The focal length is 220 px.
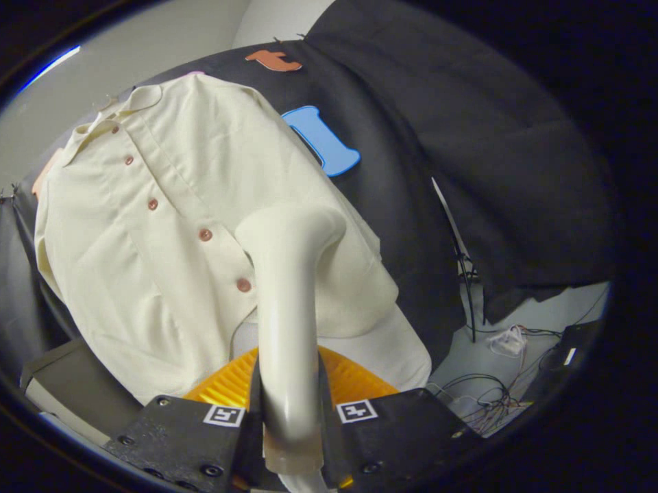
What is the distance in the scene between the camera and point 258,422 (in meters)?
0.057

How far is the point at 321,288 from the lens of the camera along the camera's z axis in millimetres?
220

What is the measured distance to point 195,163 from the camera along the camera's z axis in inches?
8.61

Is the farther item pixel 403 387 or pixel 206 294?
pixel 403 387

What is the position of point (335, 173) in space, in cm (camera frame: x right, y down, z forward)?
(2.5, -24.2, 62.3)

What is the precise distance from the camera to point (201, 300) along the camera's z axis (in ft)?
0.637

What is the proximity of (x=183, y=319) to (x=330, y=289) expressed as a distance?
6.28 inches

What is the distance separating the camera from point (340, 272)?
0.226 metres

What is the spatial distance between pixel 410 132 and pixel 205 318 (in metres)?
0.925

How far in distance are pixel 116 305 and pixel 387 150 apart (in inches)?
31.84

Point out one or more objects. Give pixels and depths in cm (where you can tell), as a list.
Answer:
- pale floor [471, 356]
- white plug block [508, 340]
- cream button-up shirt [149, 233]: 18.8 cm
- garment steamer [286, 322]: 11.4 cm
- lowest brownish-red button [243, 285]: 20.8 cm

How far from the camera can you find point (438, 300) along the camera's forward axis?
0.769 metres

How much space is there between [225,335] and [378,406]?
190 mm

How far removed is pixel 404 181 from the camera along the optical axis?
68.8 cm

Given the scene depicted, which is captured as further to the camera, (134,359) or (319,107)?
(319,107)

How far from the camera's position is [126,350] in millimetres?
152

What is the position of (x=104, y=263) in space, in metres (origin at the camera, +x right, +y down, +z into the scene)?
(-0.259, 0.019, 0.163)

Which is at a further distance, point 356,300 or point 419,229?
point 419,229
